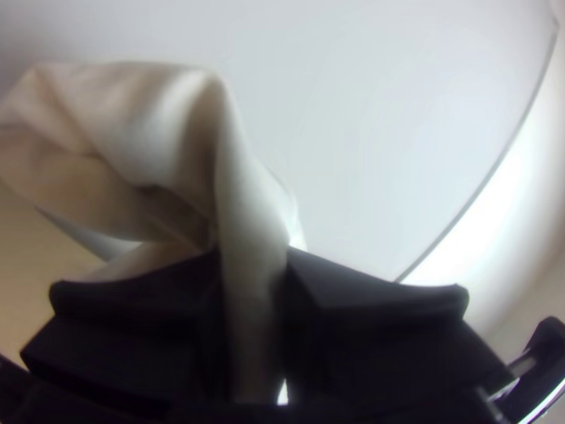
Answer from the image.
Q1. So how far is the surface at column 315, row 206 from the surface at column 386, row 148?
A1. about 6.6 inches

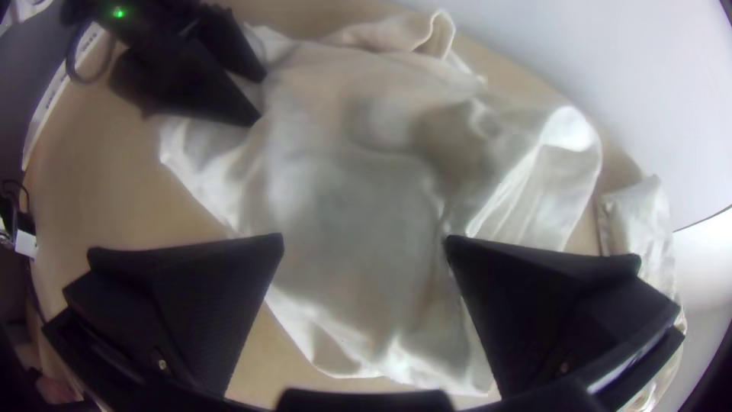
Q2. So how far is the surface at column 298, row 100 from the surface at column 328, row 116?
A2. about 0.9 inches

